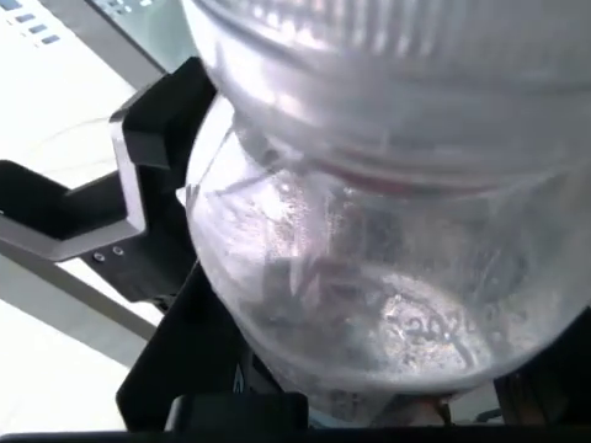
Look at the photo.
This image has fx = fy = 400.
Does the camera see the surface at [56, 305] at a greater distance than the surface at [36, 229]? (Y/N)
Y
Find the depth of the surface at [25, 303].
Approx. 54 in
please estimate depth for the surface at [127, 247]
Approx. 11 in
What's the camera depth reading for the surface at [115, 218]?
Approx. 11 in
